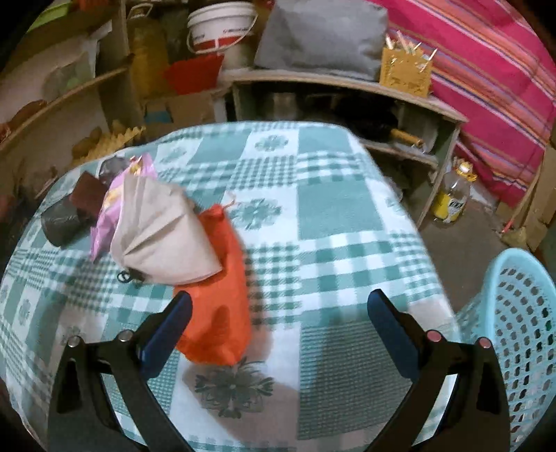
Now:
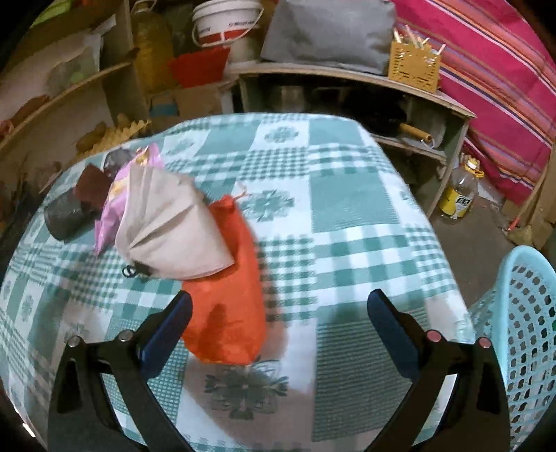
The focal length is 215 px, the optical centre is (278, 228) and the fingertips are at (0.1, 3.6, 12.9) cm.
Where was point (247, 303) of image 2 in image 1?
[234, 307]
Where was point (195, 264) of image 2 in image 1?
[185, 270]
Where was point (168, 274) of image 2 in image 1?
[160, 280]
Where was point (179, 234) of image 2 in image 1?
[171, 242]
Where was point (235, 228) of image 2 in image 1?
[224, 236]
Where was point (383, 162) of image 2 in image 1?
[371, 169]
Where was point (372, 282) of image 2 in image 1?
[355, 287]
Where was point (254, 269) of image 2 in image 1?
[241, 275]
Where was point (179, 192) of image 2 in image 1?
[171, 201]
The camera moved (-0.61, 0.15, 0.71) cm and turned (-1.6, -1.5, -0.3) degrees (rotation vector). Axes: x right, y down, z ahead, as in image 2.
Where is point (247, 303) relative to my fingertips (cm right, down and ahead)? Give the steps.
Match in image 1: (234, 307)
Lens distortion: small
Corrected for the turn = (234, 307) rotated by (1.6, 1.5, 0.3) degrees = (240, 300)
Disparity in x = 240 − 247 = -7 px, too small to triangulate
Depth by eye ≈ 12.5 cm
Right of the camera ≈ -2.0 cm
Down from the camera ≈ 4.6 cm
Offset = (right, down, depth) − fingertips = (-2.0, 4.6, 12.5) − (0.1, 3.6, 12.9) = (-2.1, 1.0, -0.4) cm
If I closed now, would that point be between the fingertips? maybe
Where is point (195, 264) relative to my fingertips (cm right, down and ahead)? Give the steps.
Match in image 1: (185, 270)
Lens distortion: small
Corrected for the turn = (185, 270) rotated by (1.6, 1.5, 0.3) degrees = (192, 263)
Disparity in x = 192 − 195 = -3 px, too small to triangulate
Depth by eye ≈ 13.6 cm
Right of the camera ≈ -5.6 cm
Down from the camera ≈ 2.5 cm
Offset = (right, down, depth) − fingertips = (-5.6, 2.5, 13.6) − (0.1, 3.6, 12.9) = (-5.7, -1.1, 0.7) cm
If I closed now, would that point be between the fingertips? no
